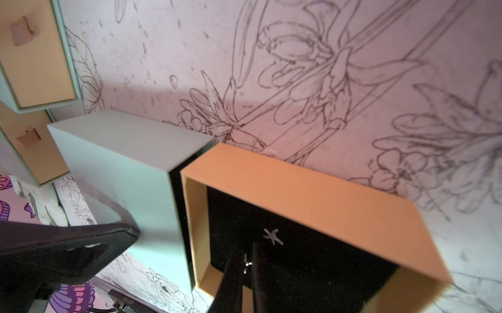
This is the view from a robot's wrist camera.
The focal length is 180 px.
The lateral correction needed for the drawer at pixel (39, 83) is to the left.
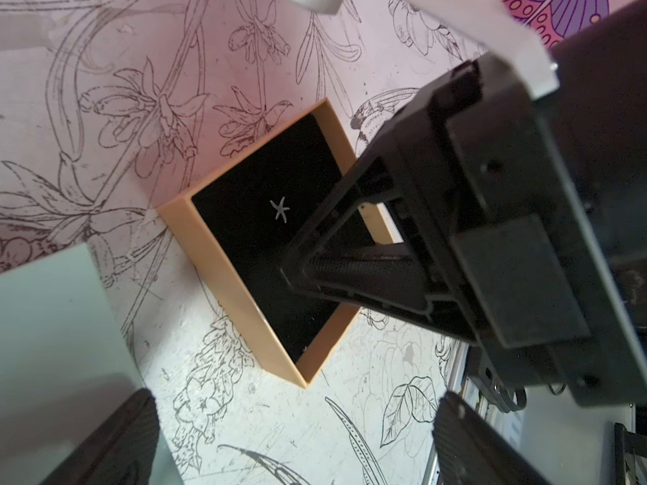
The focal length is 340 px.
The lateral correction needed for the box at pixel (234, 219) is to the left.
